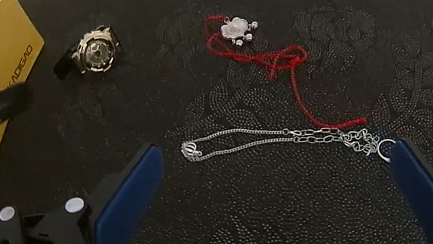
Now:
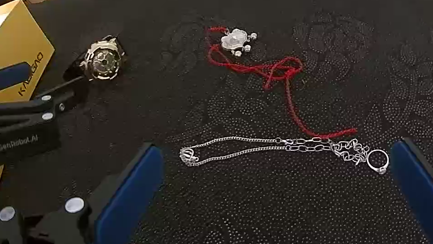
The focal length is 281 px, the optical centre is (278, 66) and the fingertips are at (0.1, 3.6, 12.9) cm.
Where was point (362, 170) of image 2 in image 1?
[373, 161]
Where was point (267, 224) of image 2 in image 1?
[278, 220]
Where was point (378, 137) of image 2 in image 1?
[387, 127]
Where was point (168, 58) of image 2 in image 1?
[164, 49]
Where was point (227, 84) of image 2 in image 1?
[228, 74]
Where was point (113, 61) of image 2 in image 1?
[107, 51]
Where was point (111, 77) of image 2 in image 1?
[105, 69]
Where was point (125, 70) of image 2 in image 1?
[119, 61]
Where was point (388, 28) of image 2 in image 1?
[391, 18]
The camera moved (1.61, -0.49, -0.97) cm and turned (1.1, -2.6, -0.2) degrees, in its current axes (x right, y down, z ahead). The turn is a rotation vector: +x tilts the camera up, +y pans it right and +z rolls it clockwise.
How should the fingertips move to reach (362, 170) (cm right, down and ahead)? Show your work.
Same point in image 1: (373, 161)
Lens distortion: noticeable, but triangulation still works here
Without the rotation = (373, 161) rotated by (-1.1, 2.6, 0.2) degrees = (388, 169)
Disparity in x = 388 - 362 = 26 px
Pixels from centre = 388 - 278 = 110 px
Depth = (focal length · move right - pixels from centre · move ahead) / disparity = (281 · 1.61 - 110 · (-0.97)) / 26 = (452.41 - (-106.7)) / 26 = 559.11 / 26 = 21.5 cm
Right of the camera ≈ 6.9 cm
Down from the camera ≈ 8.7 cm
Offset = (right, down, depth) - fingertips = (6.9, 8.7, 21.5) - (0.1, 3.6, 12.9) = (6.8, 5.1, 8.6) cm
Between the fingers? no
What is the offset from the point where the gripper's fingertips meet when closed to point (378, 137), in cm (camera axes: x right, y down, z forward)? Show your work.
Same point in image 1: (387, 127)
Lens distortion: noticeable, but triangulation still works here
Without the rotation = (387, 127) rotated by (-1.1, 2.6, 0.2) degrees = (402, 134)
Disparity in x = 402 - 378 = 24 px
Pixels from centre = 402 - 278 = 124 px
Depth = (focal length · move right - pixels from centre · move ahead) / disparity = (281 · 1.61 - 124 · (-0.97)) / 24 = (452.41 - (-120.28)) / 24 = 572.69 / 24 = 23.9 cm
Right of the camera ≈ 9.0 cm
Down from the camera ≈ 6.5 cm
Offset = (right, down, depth) - fingertips = (9.0, 6.5, 23.9) - (0.1, 3.6, 12.9) = (8.9, 2.9, 11.0) cm
Between the fingers? no
